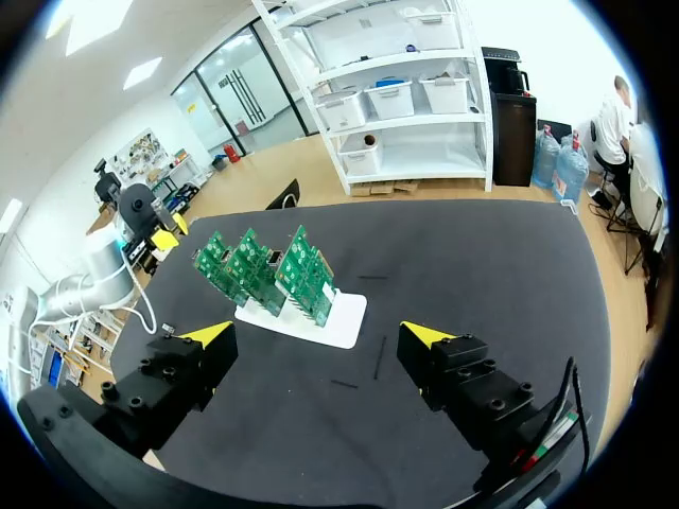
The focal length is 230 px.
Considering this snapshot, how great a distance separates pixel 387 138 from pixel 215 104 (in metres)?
3.43

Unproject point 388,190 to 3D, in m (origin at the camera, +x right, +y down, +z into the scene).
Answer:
(0.474, -0.429, 1.591)

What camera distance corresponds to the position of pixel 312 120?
3.11 metres

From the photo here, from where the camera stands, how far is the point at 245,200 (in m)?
2.45

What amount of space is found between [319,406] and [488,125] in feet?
4.97

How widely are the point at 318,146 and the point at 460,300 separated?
114.48 inches

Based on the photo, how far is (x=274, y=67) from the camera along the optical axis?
8.143ft

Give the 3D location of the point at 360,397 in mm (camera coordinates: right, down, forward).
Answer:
(40, 174, 216)

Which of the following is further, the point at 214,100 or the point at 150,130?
the point at 214,100

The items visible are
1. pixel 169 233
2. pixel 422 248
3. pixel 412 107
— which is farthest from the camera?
pixel 412 107

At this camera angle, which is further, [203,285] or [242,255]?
[203,285]

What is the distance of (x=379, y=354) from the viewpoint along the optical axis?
0.804ft

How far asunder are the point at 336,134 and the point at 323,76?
0.42 meters

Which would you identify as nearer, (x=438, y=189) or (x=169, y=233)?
(x=169, y=233)

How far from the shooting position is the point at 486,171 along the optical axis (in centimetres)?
116.0

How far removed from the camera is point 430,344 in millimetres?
80

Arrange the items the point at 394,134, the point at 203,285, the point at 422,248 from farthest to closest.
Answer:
the point at 394,134, the point at 203,285, the point at 422,248

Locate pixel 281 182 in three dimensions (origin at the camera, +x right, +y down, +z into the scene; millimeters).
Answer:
(-485, -722, 2394)

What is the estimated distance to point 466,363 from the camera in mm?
64

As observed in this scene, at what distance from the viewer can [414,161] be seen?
149.6 centimetres

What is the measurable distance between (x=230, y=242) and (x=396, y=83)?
1434mm

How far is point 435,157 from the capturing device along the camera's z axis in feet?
4.74

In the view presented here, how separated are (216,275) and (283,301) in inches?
4.16
